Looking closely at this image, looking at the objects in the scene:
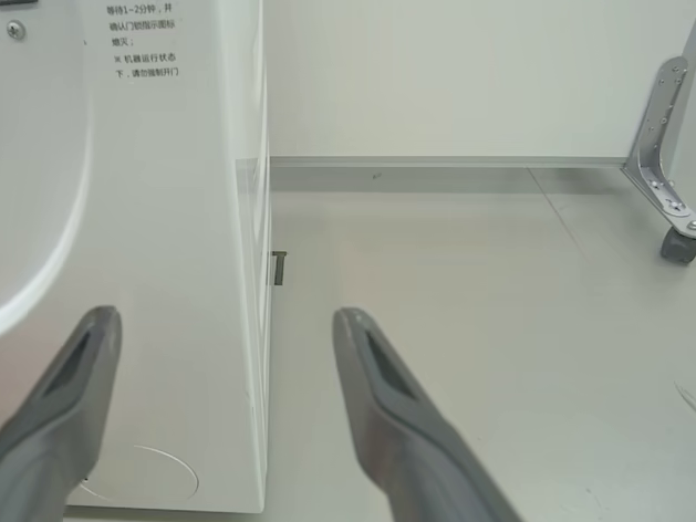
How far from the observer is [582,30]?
83.5cm

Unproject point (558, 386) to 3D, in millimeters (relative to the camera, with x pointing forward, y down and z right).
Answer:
(680, 143, 231)

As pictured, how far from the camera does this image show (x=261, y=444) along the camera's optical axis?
0.436 meters

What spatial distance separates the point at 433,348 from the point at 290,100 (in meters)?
0.425

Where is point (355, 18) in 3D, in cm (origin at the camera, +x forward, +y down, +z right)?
(79.2, -32.8, 0.4)

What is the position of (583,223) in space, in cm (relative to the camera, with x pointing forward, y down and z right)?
(95.7, -5.4, 34.9)

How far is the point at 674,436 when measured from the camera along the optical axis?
638 millimetres

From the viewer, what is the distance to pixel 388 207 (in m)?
0.975

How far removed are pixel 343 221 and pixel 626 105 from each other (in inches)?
16.61

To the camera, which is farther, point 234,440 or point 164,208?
point 234,440

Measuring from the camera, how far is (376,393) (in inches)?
3.78

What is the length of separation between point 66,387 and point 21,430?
0.011m

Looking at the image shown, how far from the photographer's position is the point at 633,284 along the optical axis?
843mm

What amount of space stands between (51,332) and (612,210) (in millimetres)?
907

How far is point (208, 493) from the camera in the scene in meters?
0.444

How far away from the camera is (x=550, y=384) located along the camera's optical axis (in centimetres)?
68.2

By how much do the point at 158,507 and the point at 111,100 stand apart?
0.373 meters

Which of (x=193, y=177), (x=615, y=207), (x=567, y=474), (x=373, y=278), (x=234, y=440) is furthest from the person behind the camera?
(x=615, y=207)

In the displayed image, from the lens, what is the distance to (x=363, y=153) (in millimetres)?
917

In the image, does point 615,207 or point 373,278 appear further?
point 615,207

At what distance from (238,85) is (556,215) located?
2.601 feet

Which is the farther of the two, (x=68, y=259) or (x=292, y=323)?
(x=292, y=323)

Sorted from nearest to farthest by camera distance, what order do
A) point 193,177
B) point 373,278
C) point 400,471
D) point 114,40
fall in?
point 400,471 → point 114,40 → point 193,177 → point 373,278
